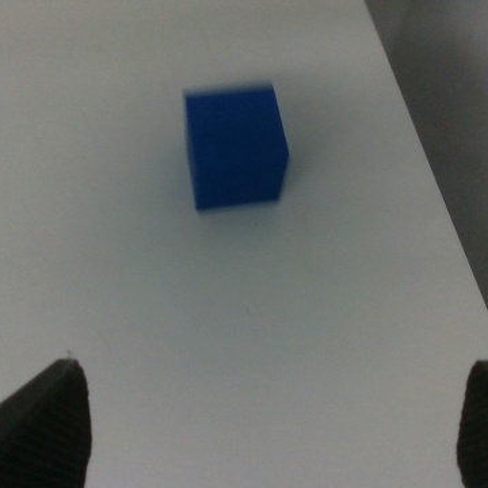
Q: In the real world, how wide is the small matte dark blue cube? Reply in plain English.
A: The real-world width of the small matte dark blue cube is close to 5.0 cm.
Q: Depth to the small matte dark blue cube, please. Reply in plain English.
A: The range from the camera to the small matte dark blue cube is 32.0 cm.
